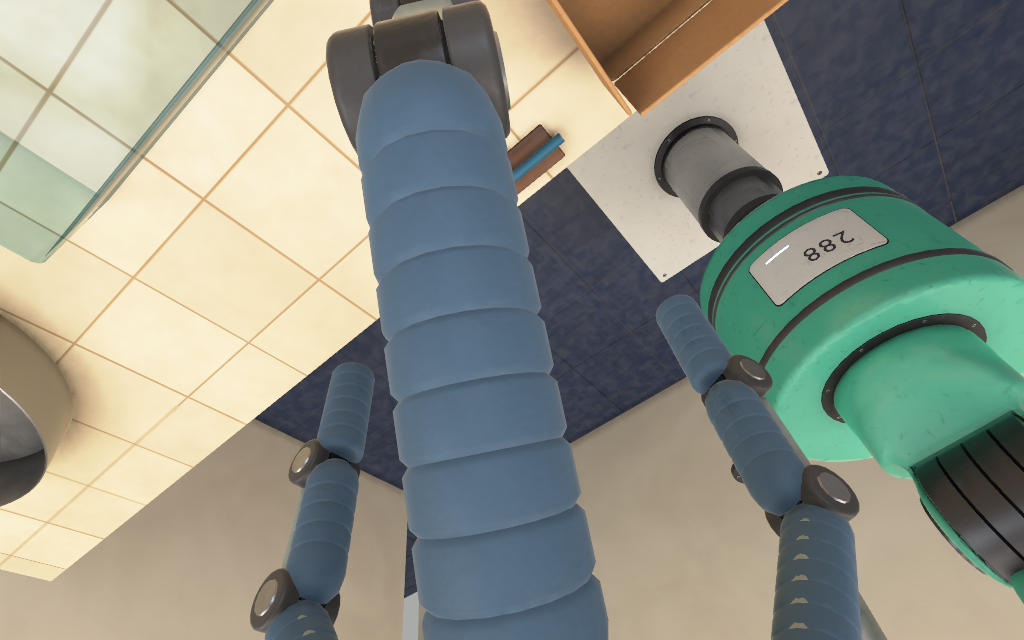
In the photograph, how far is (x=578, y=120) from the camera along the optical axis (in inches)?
23.40

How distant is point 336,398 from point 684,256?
134.2 centimetres

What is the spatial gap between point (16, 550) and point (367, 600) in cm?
126.2

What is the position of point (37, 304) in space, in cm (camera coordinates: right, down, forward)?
(-61.3, -2.0, 67.1)

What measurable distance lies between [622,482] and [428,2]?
2216mm

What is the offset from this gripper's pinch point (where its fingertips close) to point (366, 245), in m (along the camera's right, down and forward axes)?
(-0.182, -0.077, 0.494)

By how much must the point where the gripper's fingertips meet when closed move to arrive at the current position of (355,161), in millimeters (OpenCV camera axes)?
(-174, -163, 422)

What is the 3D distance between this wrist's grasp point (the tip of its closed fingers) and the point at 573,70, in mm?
464

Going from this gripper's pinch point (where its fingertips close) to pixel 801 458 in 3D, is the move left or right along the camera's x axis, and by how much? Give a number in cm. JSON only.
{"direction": "right", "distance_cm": 8.5}

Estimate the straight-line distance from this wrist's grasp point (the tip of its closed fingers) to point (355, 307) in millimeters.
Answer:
595

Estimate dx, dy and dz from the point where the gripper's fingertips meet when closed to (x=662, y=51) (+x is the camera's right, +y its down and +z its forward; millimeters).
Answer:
(146, -231, 307)

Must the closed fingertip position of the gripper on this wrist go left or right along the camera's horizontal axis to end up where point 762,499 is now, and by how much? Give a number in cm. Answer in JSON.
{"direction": "right", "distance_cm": 7.1}

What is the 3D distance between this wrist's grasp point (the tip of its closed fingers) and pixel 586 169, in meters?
1.10

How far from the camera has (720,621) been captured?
1624mm

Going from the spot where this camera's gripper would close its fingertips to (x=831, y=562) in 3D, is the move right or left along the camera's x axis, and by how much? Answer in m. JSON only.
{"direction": "right", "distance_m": 0.075}

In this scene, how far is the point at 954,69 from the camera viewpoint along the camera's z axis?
4.844ft

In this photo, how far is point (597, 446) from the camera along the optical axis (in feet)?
7.58

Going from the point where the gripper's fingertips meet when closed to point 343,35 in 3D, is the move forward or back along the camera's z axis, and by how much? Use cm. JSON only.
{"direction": "back", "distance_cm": 12.0}

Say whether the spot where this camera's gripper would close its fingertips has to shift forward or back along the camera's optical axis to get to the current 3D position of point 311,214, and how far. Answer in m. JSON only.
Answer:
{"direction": "forward", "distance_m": 0.458}

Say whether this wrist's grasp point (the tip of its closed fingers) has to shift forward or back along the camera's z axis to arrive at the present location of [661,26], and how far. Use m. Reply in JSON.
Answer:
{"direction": "forward", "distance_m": 0.331}
